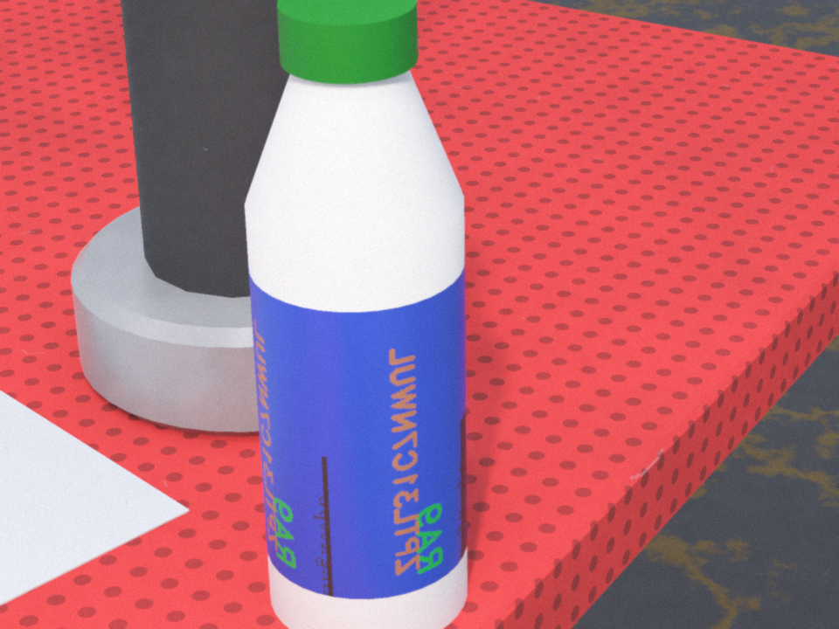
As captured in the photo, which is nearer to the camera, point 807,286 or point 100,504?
point 100,504

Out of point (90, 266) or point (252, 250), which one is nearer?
point (252, 250)

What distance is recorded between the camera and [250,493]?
0.534 metres

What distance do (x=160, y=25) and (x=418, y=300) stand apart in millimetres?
139

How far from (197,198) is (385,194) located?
0.137 m

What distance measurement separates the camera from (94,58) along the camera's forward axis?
0.834 metres

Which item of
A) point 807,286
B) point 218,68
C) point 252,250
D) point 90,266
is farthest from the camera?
point 807,286

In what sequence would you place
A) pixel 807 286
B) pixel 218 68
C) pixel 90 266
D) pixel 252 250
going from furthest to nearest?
pixel 807 286, pixel 90 266, pixel 218 68, pixel 252 250

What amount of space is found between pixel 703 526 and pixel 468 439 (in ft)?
4.870

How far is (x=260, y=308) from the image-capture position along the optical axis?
44.4cm

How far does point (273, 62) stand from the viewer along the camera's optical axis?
1.738ft

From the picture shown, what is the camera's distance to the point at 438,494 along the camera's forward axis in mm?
460

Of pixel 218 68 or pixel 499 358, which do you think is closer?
pixel 218 68

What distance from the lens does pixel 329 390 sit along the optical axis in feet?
1.442

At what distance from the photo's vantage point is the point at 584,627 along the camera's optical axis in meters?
1.859

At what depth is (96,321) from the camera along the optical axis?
1.842 ft

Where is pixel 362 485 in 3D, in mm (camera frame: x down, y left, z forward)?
(39, 13, 450)

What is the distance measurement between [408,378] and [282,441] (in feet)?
0.115

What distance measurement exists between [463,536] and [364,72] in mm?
124

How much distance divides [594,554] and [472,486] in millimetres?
38

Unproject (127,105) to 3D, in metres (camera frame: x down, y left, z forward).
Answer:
(-0.083, 0.116, 0.786)

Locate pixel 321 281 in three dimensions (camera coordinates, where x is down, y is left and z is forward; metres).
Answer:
(-0.007, 0.021, 0.427)

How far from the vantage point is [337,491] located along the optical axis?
45.2 cm
